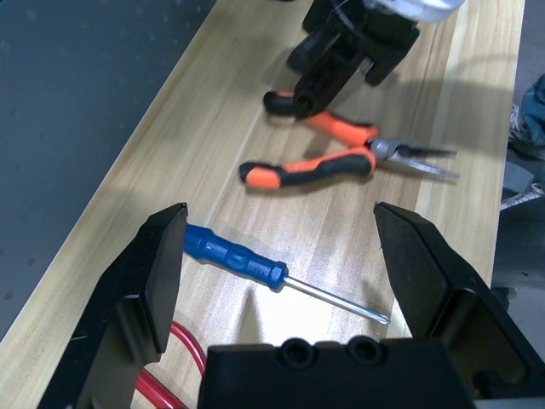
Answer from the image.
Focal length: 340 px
Depth of the red-handled scissors located at (158,392) from the viewer?
8.7 in
Please verify whether the lens is less than 30 in from the spot at pixel (116,179).
yes
Which is farther away in this picture, the spot at pixel (523,302) or the spot at pixel (171,158)?
the spot at pixel (523,302)
Does the camera see the spot at pixel (388,141) at a greater distance than the spot at pixel (352,354)?
yes
If I'm looking through this camera, how far away is the spot at pixel (33,281)?
9.9 in
What's the distance from my viewpoint to the spot at pixel (242,268)?
9.5 in
If I drew a straight line from the spot at pixel (352,354) to the red-handled scissors located at (158,392), how long would it be?
8.1 in
